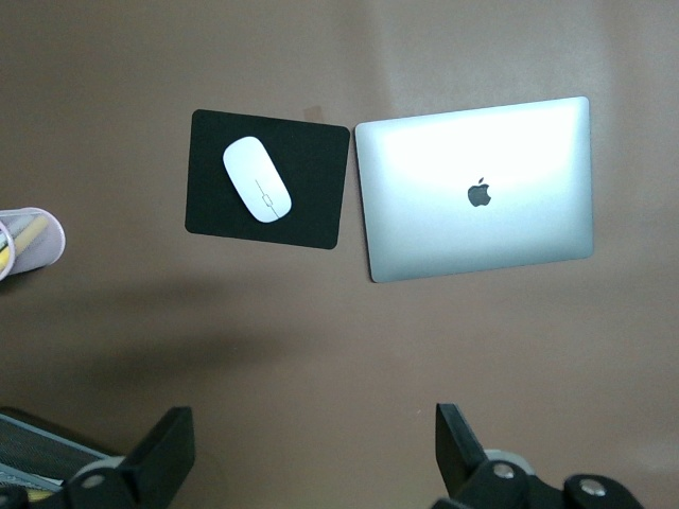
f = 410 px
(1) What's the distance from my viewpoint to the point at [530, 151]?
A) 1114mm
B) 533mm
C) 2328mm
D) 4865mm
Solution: B
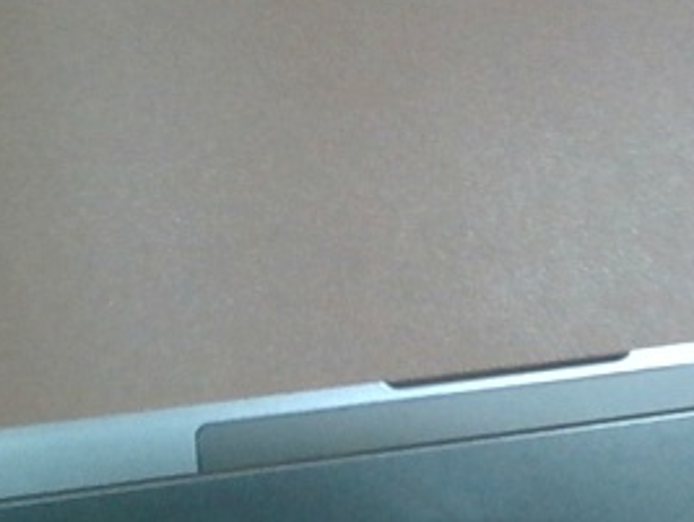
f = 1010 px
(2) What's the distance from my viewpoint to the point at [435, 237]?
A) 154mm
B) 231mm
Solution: B
